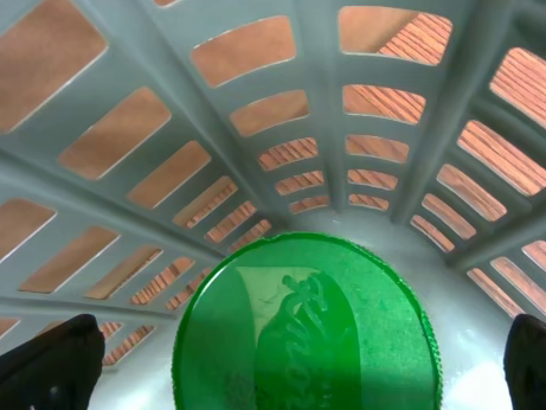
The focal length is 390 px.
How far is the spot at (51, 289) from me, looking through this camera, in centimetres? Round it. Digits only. 11
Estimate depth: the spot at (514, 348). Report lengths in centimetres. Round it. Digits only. 8
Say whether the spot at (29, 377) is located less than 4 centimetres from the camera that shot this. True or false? false
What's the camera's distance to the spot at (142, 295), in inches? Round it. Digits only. 6
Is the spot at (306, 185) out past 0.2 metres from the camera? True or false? false
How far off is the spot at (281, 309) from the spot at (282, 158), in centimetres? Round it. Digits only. 5
